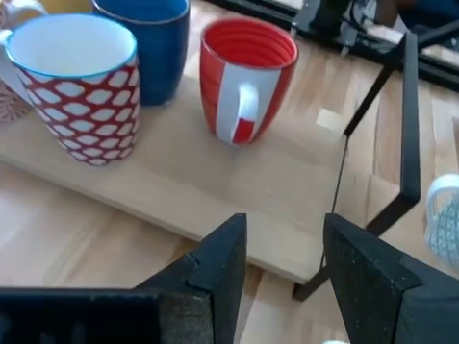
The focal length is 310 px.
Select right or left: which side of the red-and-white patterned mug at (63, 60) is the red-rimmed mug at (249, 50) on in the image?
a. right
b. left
a
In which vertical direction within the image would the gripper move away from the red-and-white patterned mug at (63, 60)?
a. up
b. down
b
